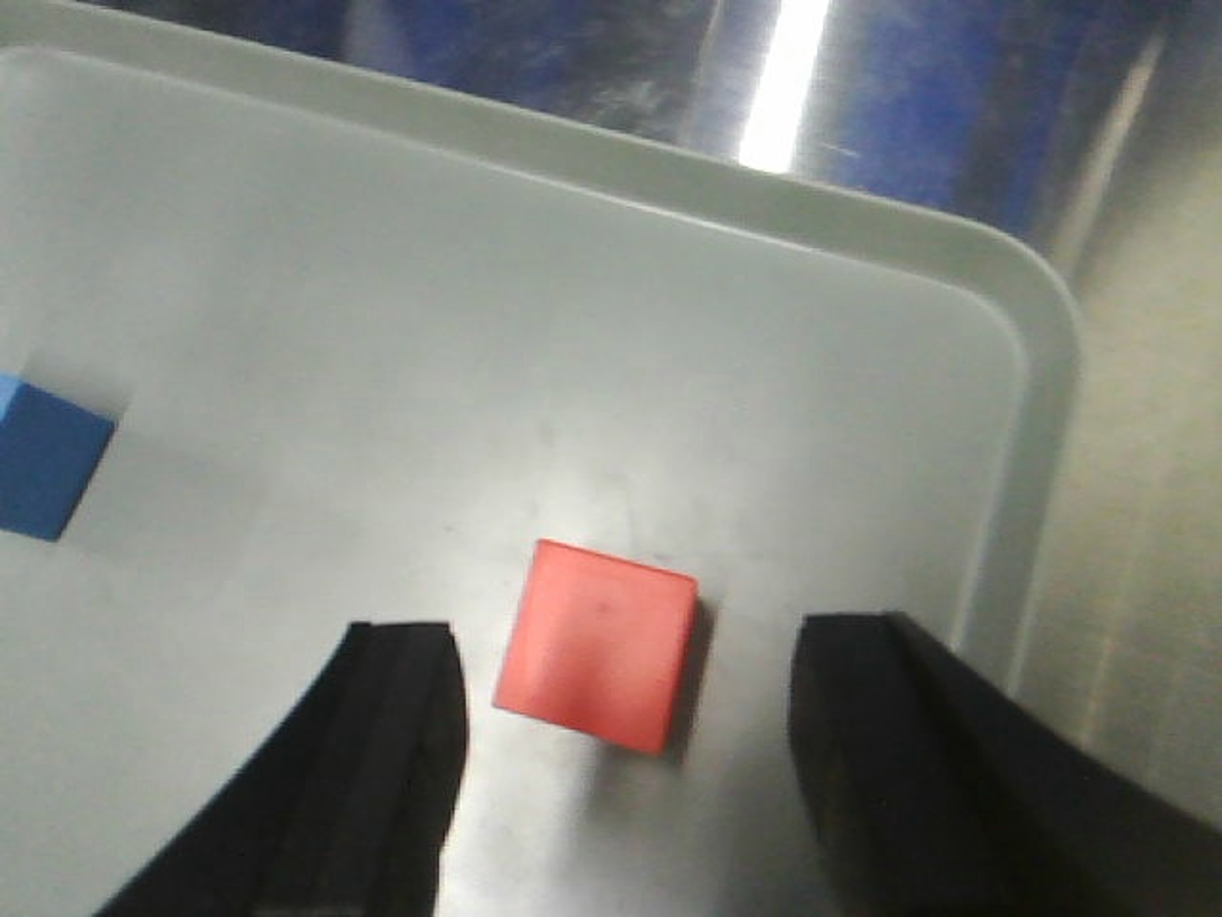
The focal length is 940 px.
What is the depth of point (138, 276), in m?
0.289
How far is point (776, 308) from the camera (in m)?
0.256
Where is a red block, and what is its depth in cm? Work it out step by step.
Location: (596, 644)
Edge pixels: (585, 735), (634, 562)
Size in pixels = sqrt((634 - 585)^2 + (735 - 562)^2) = 180 px
Actual size: about 3.6 cm
Depth = focal length * actual size / size in pixels = 940 * 3.6 / 180 = 18.8 cm
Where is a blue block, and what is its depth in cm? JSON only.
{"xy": [48, 461], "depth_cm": 24.2}
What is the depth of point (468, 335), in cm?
26.4
